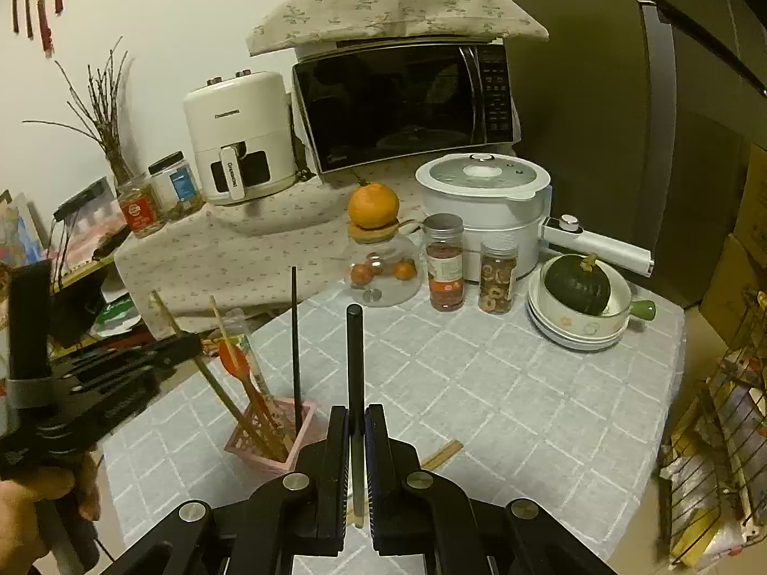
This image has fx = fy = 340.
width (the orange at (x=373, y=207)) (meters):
0.08
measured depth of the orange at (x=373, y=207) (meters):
0.48
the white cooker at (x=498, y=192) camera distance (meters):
0.43
